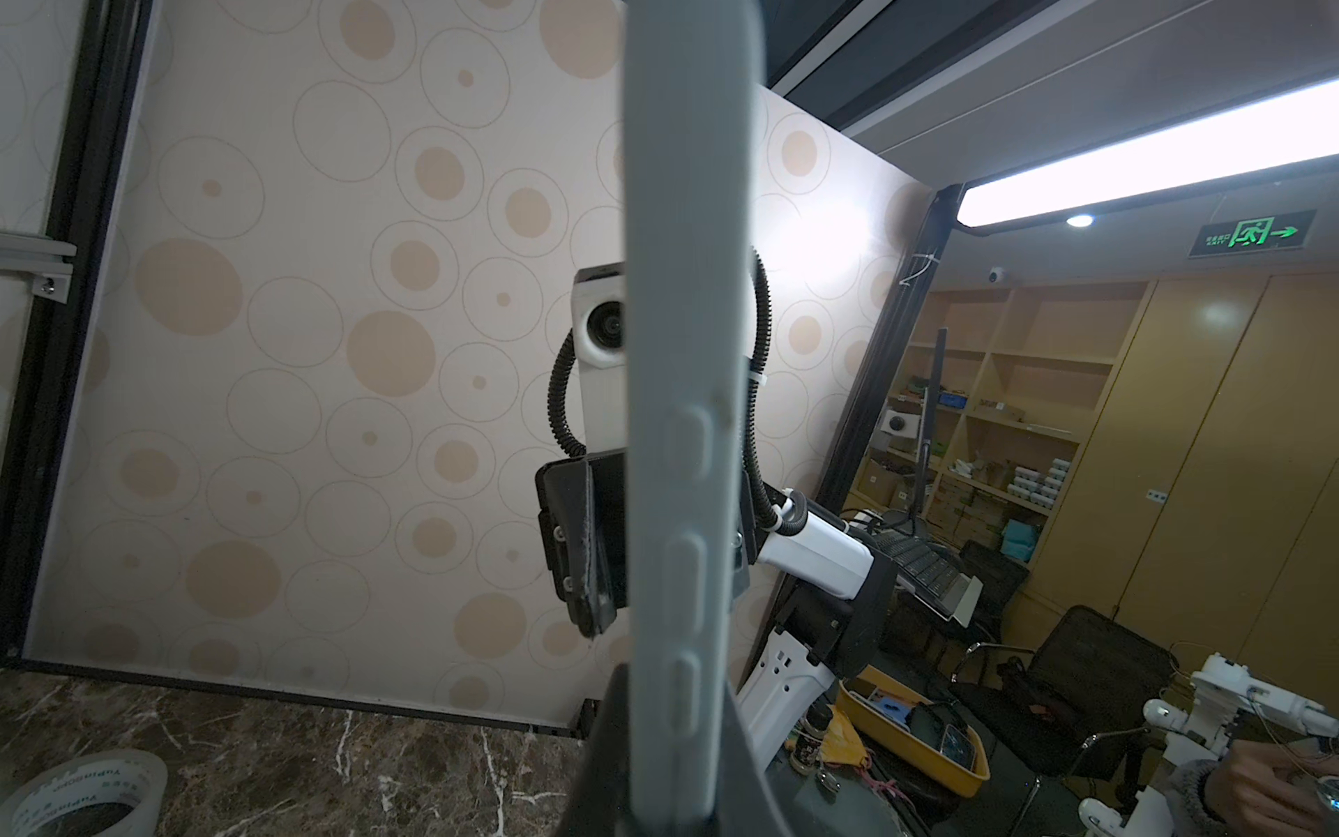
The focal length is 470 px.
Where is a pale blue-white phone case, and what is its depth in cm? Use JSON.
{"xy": [681, 434], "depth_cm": 4.7}
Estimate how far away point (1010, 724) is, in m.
2.034
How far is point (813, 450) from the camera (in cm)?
80.0
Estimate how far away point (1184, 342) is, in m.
2.602
